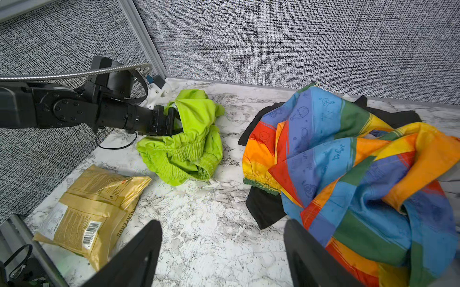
- For the next grasp on the rainbow garment at (349,162), shift left or shift right?
- Right.
- Closer to the TCP: the pouch at (82,213) or the black garment at (264,208)?
- The black garment.
- What forward distance along the gripper's axis separates the fingertips from the rainbow garment at (349,162)? Report lengths in cm.
- 13.9 cm.
